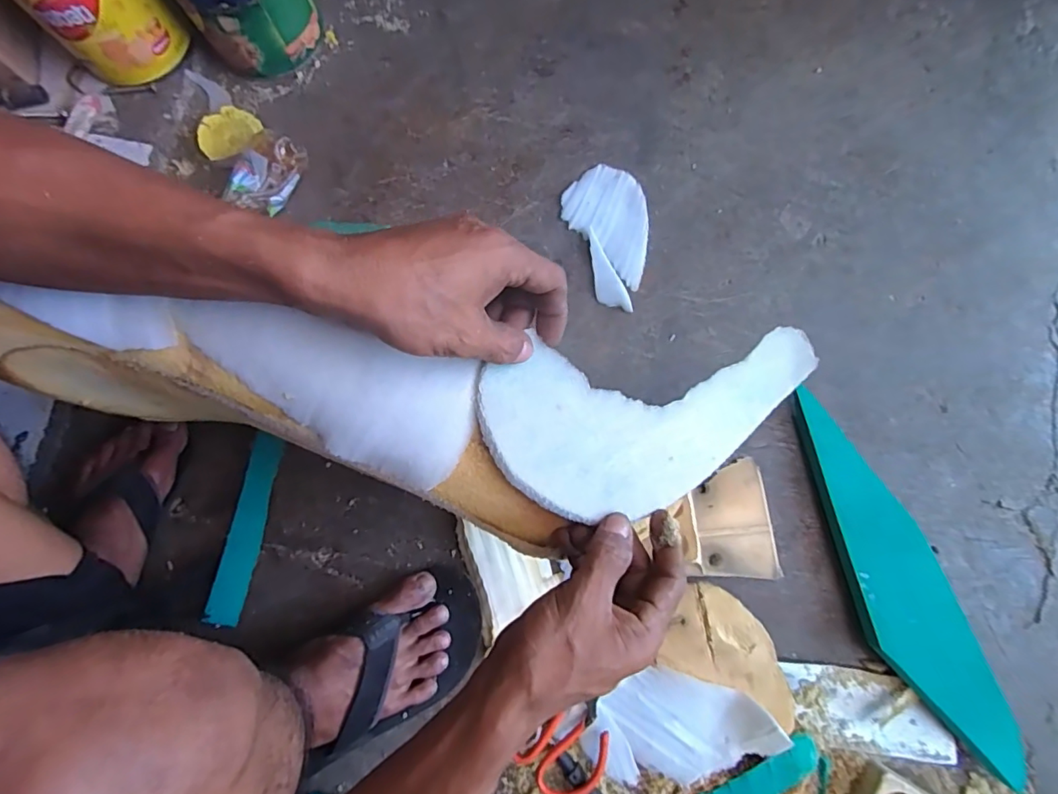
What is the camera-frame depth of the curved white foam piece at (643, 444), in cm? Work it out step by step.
Edges: (477, 388), (817, 366)
True size across the line of sight ≈ 25.0 cm
Size in pixels = √((817 - 477)² + (388 - 366)²) = 341 px
Focal length ≈ 520 px
Depth = focal length · true size / size in pixels = 520 · 25.0 / 341 = 38.1 cm
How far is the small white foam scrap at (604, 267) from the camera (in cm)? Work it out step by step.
Edges: (588, 231), (632, 311)
True size across the line of sight ≈ 11.0 cm
Size in pixels = √((632 - 588)² + (311 - 231)²) = 91 px
Depth = focal length · true size / size in pixels = 520 · 11.0 / 91 = 62.9 cm
